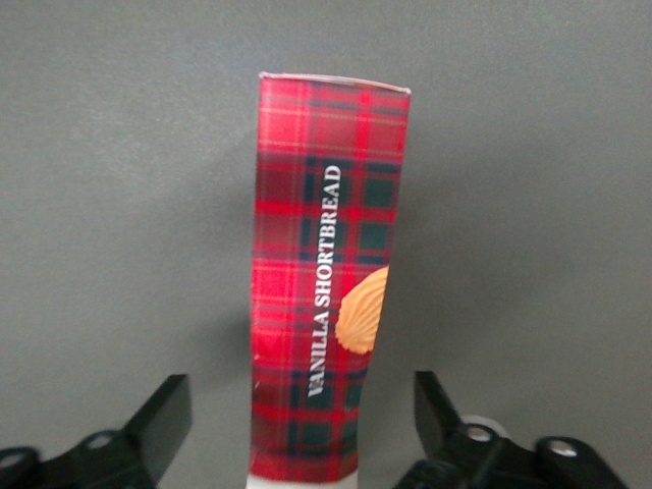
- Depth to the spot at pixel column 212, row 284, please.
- 21.1 centimetres.
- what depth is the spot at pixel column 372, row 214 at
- 11.6 centimetres.
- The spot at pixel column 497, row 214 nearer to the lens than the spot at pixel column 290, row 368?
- No.
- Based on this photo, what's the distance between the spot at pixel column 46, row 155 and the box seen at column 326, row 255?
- 16.0 centimetres.
